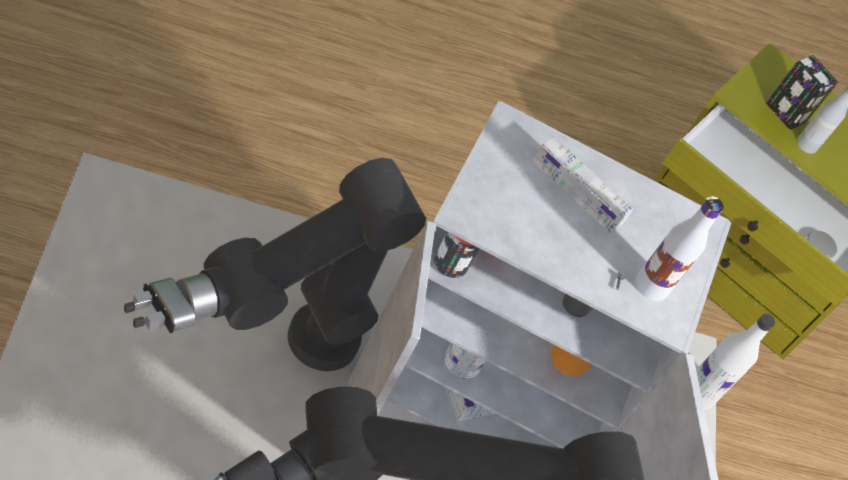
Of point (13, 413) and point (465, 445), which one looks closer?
point (465, 445)

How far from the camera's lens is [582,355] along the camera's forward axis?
223.9cm

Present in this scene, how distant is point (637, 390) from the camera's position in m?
2.331

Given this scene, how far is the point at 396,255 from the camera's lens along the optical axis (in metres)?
2.771

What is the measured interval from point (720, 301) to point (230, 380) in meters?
1.812

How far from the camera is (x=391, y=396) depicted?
2.562 metres

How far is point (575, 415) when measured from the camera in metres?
2.494

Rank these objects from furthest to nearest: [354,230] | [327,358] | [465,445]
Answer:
[327,358]
[354,230]
[465,445]

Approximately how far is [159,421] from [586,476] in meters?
0.910

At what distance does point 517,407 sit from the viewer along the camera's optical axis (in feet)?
8.095

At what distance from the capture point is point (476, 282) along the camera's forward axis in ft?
7.425

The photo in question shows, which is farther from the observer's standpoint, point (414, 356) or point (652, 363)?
point (414, 356)

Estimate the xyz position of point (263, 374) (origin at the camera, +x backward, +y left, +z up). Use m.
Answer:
(-2.521, 0.306, -0.256)

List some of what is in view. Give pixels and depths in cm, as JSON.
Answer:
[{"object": "box", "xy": [582, 184], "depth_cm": 221.7}]

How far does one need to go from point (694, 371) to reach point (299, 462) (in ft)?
2.139

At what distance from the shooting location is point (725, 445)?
357.9 cm

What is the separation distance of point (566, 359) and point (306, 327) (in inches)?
20.99

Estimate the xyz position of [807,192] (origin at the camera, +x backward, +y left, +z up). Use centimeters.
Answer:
(-351.9, -102.1, 12.6)
